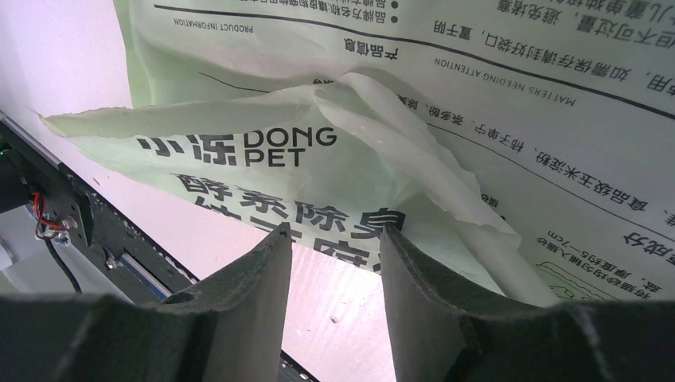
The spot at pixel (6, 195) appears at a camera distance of 0.32 metres.
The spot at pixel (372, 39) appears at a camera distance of 0.10 metres.
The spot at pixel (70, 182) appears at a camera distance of 0.31 metres.
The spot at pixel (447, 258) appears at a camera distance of 0.13 metres.
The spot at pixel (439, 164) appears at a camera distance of 0.11 metres.
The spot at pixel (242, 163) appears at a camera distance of 0.14 metres.
